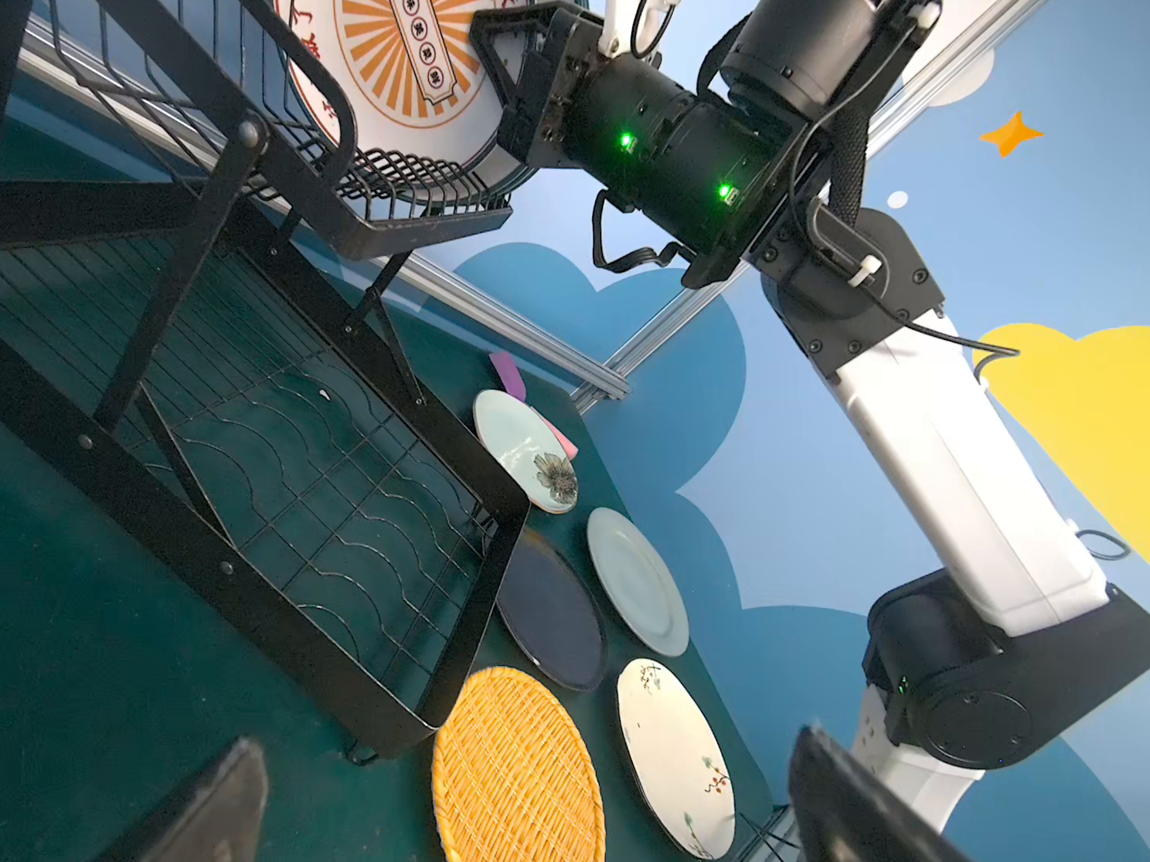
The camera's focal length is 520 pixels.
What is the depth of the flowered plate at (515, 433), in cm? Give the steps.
True span: about 19.7 cm
Opposite edges: (481, 393), (575, 504)
Span in pixels = sqrt((575 - 481)^2 + (504 - 393)^2) = 145 px
Distance = focal length * true span / span in pixels = 520 * 19.7 / 145 = 70.6 cm
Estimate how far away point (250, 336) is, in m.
0.471
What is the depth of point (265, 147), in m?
0.201
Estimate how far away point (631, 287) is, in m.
0.906
